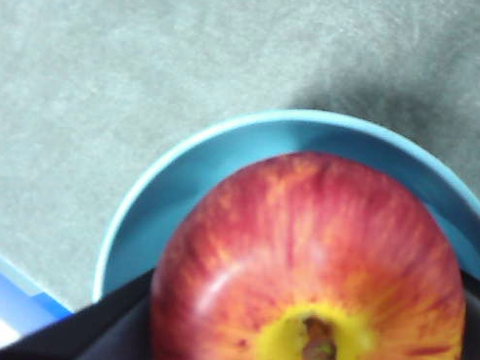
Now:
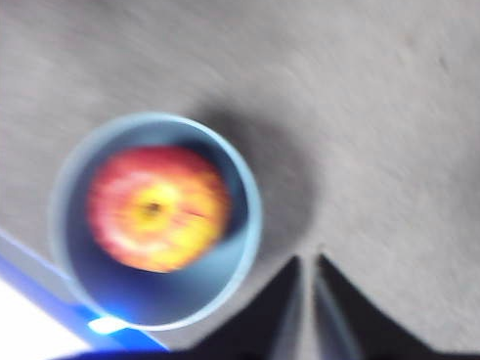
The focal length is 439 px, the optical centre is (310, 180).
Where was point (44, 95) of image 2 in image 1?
[54, 25]
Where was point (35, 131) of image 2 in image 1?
[40, 89]
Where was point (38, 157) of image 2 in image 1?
[46, 135]
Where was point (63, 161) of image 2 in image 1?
[89, 147]
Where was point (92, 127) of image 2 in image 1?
[141, 93]
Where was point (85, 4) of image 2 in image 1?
out of view
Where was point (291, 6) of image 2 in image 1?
out of view
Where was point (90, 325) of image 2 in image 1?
out of view
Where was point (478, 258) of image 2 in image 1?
out of view
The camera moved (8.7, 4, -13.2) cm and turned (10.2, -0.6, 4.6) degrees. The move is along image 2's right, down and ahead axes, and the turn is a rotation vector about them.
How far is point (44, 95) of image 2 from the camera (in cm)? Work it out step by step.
In image 1: (54, 25)
Lens distortion: small
Without the rotation = (54, 25) rotated by (-10.2, 0.6, -4.6) degrees = (62, 129)
Disparity in y = 129 - 95 = 34 px
Pixels from centre = 129 - 180 = -51 px
Depth = (focal length * move down - pixels from centre * move ahead) / disparity = (439 * 4 - (-51) * (-13.2)) / 34 = (1756 - 673.2) / 34 = 1082.8 / 34 = 31.8 cm
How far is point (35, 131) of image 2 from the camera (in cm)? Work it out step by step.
In image 1: (40, 89)
Lens distortion: small
Without the rotation = (40, 89) rotated by (-10.2, 0.6, -4.6) degrees = (47, 190)
Disparity in y = 190 - 131 = 59 px
Pixels from centre = 190 - 180 = 10 px
Depth = (focal length * move down - pixels from centre * move ahead) / disparity = (439 * 4 - 10 * (-13.2)) / 59 = (1756 - (-132)) / 59 = 1888 / 59 = 32.0 cm
